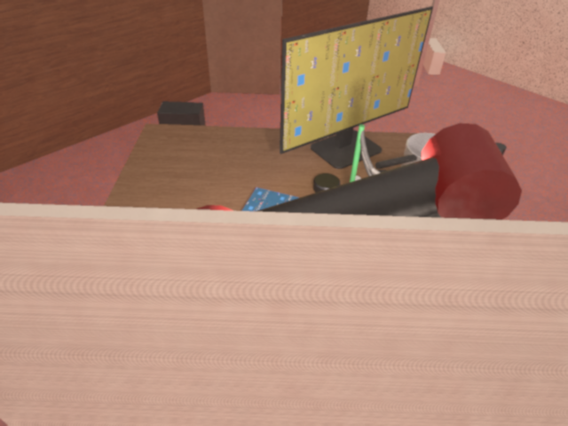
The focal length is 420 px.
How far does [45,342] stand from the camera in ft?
2.067

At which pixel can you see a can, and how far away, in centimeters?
(325, 182), 130.4 centimeters

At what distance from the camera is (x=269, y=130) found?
158.5cm

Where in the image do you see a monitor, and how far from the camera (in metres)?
(348,82), 1.306 metres

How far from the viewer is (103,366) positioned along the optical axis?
67.9cm

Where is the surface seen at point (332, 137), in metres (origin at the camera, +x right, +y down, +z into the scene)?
(0.179, -0.280, 1.546)

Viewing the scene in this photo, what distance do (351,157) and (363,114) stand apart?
0.505ft

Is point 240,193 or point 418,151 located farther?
point 418,151

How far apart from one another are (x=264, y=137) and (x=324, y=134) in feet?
0.878

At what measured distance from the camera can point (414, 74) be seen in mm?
1477

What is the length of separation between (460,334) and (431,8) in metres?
1.126

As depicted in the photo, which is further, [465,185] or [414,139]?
[414,139]

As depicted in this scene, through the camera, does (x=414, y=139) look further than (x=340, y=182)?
Yes

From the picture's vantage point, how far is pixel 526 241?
1.524 ft

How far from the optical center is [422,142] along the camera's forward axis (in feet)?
4.742

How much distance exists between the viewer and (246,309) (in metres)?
0.562

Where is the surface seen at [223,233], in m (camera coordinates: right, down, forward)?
(-0.068, 0.023, 0.466)

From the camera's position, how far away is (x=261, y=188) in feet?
4.273

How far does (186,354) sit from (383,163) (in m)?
0.827
